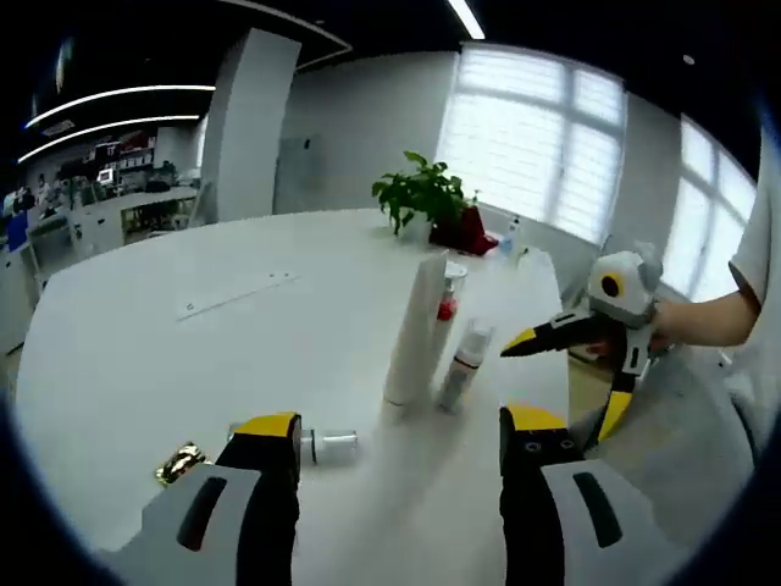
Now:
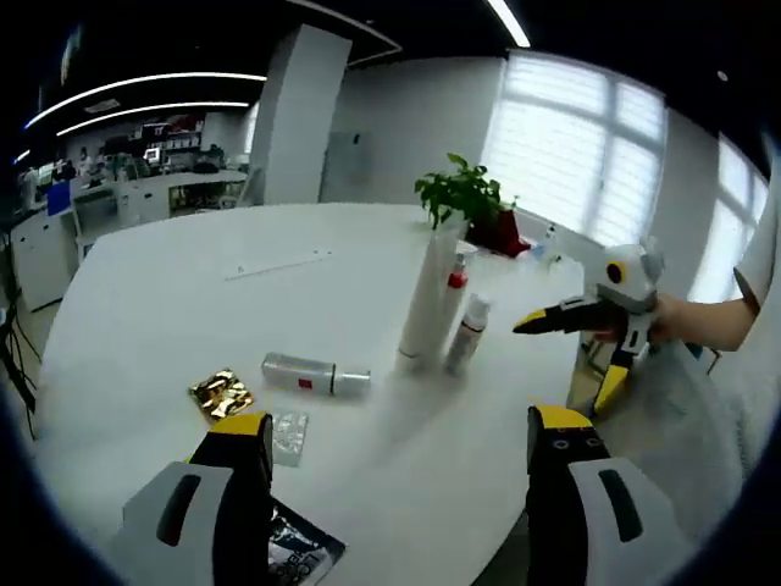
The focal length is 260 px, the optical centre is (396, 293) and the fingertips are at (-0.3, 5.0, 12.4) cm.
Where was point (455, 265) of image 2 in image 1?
[444, 292]
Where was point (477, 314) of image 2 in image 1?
[473, 348]
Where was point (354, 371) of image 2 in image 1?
[336, 433]
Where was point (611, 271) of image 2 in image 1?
[607, 284]
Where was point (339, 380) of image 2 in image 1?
[321, 446]
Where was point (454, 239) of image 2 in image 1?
[440, 263]
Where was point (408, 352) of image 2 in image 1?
[397, 400]
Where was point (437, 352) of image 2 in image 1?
[427, 389]
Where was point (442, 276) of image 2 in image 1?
[432, 309]
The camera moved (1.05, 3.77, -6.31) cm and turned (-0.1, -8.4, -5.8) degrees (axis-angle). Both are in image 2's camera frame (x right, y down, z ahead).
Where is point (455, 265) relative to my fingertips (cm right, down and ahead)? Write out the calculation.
Match in image 1: (444, 292)
Lens distortion: small
With the camera's turn undone = (444, 292) rotated by (0.1, 8.4, 5.8) degrees = (485, 299)
Disparity in y = 299 - 265 = 34 px
Pixels from centre = 299 - 293 = 6 px
Depth = (focal length × move down - pixels from centre × move ahead) / disparity = (260 × 3.77 - 6 × (-6.31)) / 34 = (980.2 - (-37.86)) / 34 = 1018.06 / 34 = 29.9 cm
Right of the camera ≈ 7.1 cm
Down from the camera ≈ -3.3 cm
From the fingertips = (right, down, depth) - fingertips = (7.1, -3.3, 29.9) - (-0.3, 5.0, 12.4) = (7.4, -8.3, 17.5) cm
Is that point where the fingertips would close? no
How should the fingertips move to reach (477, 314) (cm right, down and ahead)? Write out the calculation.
Match in image 1: (473, 348)
Lens distortion: small
With the camera's turn undone = (473, 348) rotated by (0.1, 8.4, 5.8) degrees = (510, 360)
Disparity in y = 360 - 314 = 46 px
Pixels from centre = 360 - 293 = 67 px
Depth = (focal length × move down - pixels from centre × move ahead) / disparity = (260 × 3.77 - 67 × (-6.31)) / 46 = (980.2 - (-422.77)) / 46 = 1402.97 / 46 = 30.5 cm
Right of the camera ≈ 9.9 cm
Down from the camera ≈ 2.6 cm
From the fingertips = (right, down, depth) - fingertips = (9.9, 2.6, 30.5) - (-0.3, 5.0, 12.4) = (10.2, -2.4, 18.1) cm
Is that point where the fingertips would close? no
